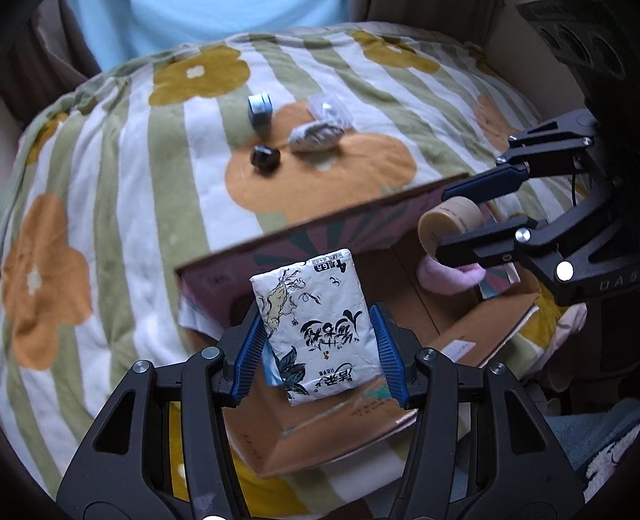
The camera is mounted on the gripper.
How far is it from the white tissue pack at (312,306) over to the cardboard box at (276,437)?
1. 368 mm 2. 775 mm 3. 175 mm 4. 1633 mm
3

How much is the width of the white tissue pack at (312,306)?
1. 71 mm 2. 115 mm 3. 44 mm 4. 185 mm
3

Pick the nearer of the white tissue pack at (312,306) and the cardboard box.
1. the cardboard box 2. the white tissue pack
2

